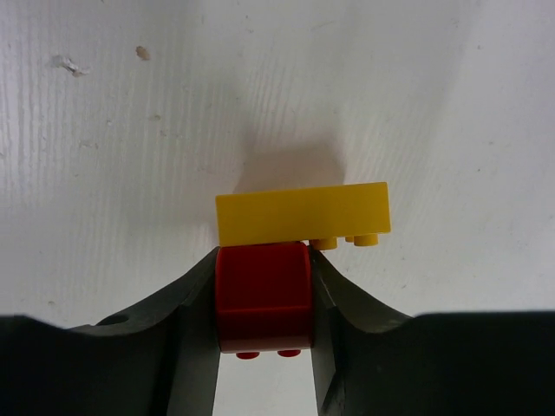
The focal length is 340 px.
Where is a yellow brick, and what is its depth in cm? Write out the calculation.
Location: (345, 210)
Endpoints: (218, 225), (388, 212)
Apparent size = √((388 - 218)² + (225 - 212)²) = 170 px
Actual size ≈ 6.4 cm
Depth = focal length · actual size / apparent size = 340 · 6.4 / 170 = 12.8 cm
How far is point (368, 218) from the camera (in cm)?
12.9
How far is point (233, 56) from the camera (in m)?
0.137
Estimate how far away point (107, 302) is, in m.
0.170
